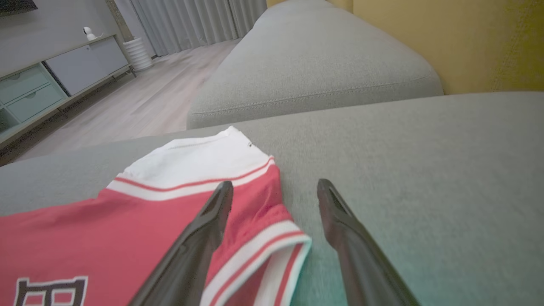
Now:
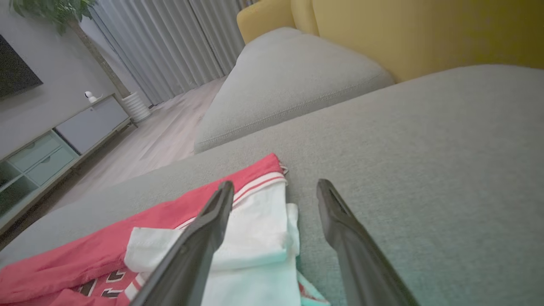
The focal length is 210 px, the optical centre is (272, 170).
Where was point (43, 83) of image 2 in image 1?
[38, 8]
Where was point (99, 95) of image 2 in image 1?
[99, 34]
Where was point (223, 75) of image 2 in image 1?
[237, 37]
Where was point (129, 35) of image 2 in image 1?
out of view
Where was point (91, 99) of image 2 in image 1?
[89, 37]
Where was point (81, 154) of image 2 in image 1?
[71, 96]
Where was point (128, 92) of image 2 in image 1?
[131, 37]
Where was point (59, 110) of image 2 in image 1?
[53, 43]
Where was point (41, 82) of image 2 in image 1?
[35, 7]
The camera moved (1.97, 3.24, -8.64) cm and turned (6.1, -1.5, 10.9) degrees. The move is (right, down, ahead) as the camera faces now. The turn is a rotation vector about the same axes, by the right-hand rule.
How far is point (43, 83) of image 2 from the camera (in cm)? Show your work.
Same point in image 1: (38, 8)
Lens distortion: too large to triangulate
Estimated depth ≈ 206.9 cm
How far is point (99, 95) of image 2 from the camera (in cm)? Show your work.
Same point in image 1: (99, 34)
Lens distortion: too large to triangulate
Estimated depth ≈ 266.5 cm
